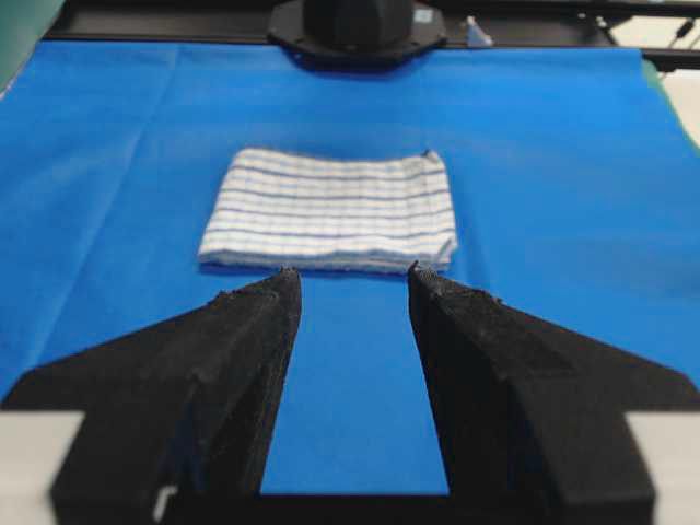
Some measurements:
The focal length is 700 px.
Between the spot at 678,139 and the spot at 638,351, the greater distance from the camera belongs to the spot at 678,139.
From the lens, the spot at 490,164 is about 0.625 metres away.
In camera coordinates, the spot at 601,89 has a depth of 0.747 metres.
Between the spot at 330,353 and the spot at 432,95, the distance is 0.379 metres.
